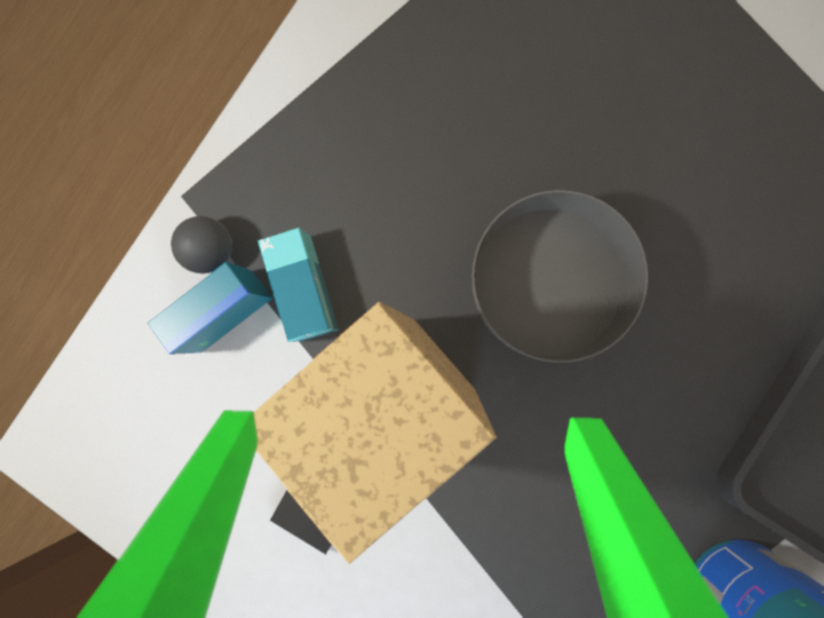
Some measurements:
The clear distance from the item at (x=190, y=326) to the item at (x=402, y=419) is 0.08m.
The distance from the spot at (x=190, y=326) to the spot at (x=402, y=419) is 0.21m.
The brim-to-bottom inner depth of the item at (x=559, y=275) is 0.04m.
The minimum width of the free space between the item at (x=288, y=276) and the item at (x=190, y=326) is 0.01m.
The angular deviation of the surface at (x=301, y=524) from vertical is 90°.
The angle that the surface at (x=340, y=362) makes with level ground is 0°.
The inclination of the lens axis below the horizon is 85°.
